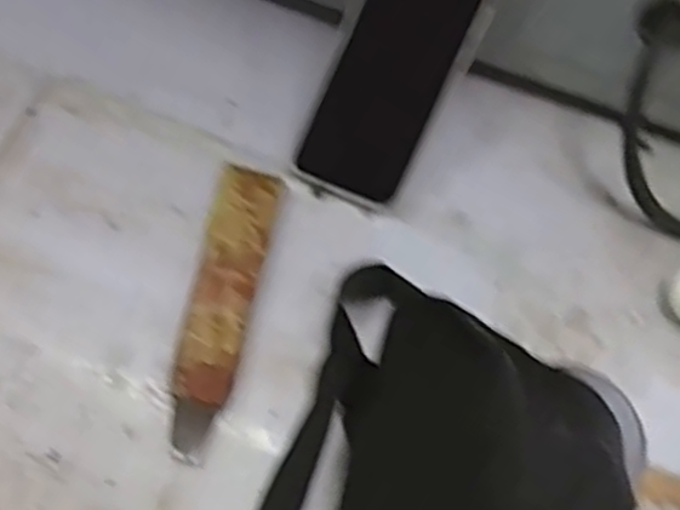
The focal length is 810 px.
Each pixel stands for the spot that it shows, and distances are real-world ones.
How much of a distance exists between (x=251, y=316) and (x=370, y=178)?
0.409 feet

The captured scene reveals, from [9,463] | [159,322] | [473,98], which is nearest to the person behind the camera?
[9,463]

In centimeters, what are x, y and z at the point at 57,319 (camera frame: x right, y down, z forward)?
(-16.4, 3.7, 44.8)

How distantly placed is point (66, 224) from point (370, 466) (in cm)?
23.0

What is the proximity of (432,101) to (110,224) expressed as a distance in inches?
8.42

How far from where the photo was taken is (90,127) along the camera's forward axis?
505 mm

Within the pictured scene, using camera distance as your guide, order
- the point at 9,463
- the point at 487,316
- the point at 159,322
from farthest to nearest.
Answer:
the point at 487,316, the point at 159,322, the point at 9,463

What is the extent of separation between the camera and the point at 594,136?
592 millimetres

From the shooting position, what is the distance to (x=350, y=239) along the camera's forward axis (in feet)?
1.678

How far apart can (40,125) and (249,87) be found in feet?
0.471

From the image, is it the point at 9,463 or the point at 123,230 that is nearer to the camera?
the point at 9,463

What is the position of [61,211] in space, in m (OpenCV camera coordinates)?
(-0.171, -0.027, 0.475)

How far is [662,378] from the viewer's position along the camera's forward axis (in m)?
0.510

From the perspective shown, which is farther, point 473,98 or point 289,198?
point 473,98

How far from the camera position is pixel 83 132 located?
0.501 m

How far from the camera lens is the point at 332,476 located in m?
0.425

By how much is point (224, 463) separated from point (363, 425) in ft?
0.253

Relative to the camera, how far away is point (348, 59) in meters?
0.517

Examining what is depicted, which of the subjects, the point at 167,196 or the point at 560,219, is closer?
the point at 167,196

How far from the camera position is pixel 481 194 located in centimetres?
54.9

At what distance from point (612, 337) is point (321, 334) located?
179 millimetres

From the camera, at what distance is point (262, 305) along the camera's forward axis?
0.472 metres

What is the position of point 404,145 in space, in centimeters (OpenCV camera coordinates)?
(3.8, -6.8, 52.5)
